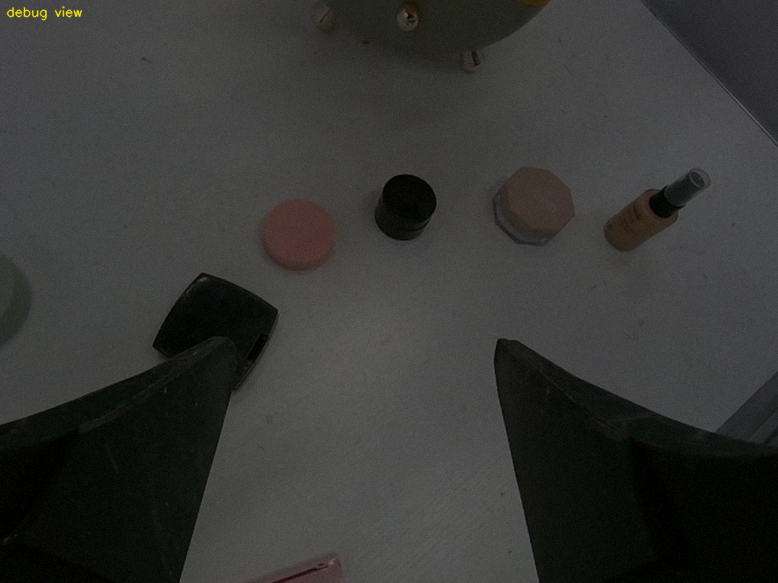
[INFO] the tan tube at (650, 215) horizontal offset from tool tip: right: 235 mm
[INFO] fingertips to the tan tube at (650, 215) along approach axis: 229 mm
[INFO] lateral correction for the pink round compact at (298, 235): left
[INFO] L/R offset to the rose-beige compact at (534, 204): right: 137 mm
